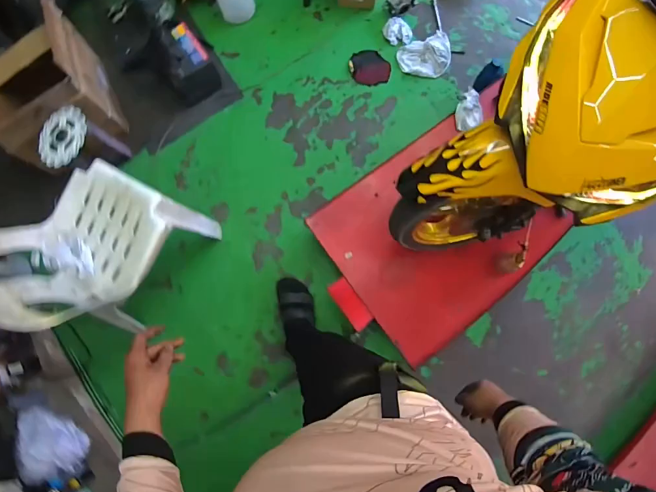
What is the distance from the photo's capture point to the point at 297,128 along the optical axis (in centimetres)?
146.3

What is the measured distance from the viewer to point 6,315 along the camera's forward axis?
59.6 cm

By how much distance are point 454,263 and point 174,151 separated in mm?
1105

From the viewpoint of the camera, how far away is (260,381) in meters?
1.305

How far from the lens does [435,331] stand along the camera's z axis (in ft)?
4.158

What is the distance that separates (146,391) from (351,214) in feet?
2.925

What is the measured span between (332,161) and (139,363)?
1077 mm

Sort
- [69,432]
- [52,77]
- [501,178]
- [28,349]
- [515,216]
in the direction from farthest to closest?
[52,77] → [28,349] → [69,432] → [515,216] → [501,178]

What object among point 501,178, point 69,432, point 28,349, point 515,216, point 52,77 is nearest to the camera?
point 501,178

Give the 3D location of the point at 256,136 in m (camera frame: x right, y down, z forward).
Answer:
(-0.267, -0.410, 1.452)

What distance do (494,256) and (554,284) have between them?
0.397 metres

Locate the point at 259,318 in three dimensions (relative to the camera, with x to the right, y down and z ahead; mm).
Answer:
(-226, 250, 1334)

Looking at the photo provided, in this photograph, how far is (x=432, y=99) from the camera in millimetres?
1445

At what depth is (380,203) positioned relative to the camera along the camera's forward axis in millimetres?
1252

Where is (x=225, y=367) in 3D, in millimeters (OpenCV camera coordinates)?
(-339, 421, 1298)

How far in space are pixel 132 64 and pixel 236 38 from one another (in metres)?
0.473

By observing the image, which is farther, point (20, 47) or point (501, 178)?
point (20, 47)

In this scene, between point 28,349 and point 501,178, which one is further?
point 28,349

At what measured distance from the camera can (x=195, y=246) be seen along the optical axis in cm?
142.1

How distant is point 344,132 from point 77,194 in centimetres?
95.3

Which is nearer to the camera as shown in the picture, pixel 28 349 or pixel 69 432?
pixel 69 432

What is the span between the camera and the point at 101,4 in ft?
4.872

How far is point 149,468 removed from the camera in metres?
0.391
